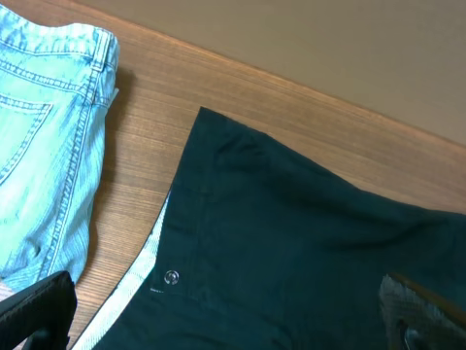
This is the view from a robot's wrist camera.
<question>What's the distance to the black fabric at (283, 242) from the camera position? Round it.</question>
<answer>0.40 metres</answer>
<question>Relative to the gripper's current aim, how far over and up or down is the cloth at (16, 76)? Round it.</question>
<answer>0.24 metres to the left and 0.02 metres up</answer>
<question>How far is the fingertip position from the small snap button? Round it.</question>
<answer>0.27 metres</answer>
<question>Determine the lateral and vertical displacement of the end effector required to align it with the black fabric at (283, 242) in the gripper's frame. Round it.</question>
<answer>0.07 metres to the right and 0.18 metres down</answer>
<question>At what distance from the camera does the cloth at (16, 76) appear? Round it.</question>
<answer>0.35 metres</answer>
